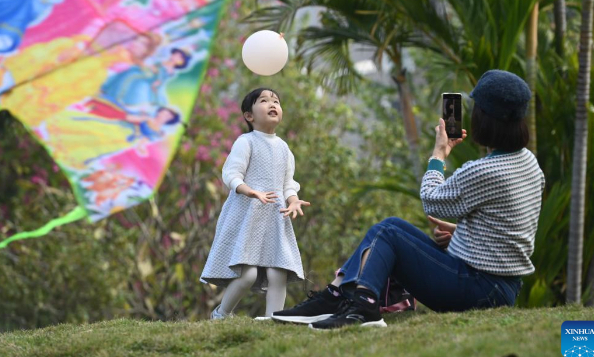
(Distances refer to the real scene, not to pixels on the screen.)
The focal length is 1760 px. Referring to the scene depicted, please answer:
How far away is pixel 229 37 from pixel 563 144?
10.9 metres

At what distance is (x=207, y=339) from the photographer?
746cm

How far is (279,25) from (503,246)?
22.9 ft

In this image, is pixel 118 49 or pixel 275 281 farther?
pixel 118 49

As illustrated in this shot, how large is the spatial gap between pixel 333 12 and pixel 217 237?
7791mm

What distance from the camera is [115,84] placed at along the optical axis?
1543 cm

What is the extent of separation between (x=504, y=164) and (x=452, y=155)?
263 inches

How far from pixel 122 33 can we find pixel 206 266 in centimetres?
725

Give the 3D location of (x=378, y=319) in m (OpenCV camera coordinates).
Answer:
(0.35, 0.61, 7.55)

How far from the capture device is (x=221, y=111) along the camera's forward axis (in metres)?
23.7

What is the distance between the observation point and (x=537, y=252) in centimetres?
1373

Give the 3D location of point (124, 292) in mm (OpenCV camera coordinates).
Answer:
(-2027, 1340, 20677)

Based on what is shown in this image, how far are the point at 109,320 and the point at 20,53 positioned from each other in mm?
6196

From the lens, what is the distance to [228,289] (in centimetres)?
908

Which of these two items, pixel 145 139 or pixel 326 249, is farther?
pixel 326 249

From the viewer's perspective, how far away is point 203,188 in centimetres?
2346

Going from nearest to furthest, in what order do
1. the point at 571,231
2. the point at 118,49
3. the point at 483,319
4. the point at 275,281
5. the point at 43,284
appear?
the point at 483,319 → the point at 275,281 → the point at 571,231 → the point at 118,49 → the point at 43,284

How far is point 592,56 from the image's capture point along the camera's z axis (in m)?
14.3

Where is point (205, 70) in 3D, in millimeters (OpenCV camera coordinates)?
(-823, -965, 15751)

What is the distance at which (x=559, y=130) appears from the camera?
571 inches

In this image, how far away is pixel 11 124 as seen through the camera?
21.0 m

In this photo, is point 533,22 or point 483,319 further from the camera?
point 533,22

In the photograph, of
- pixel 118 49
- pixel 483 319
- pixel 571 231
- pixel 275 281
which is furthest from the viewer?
pixel 118 49
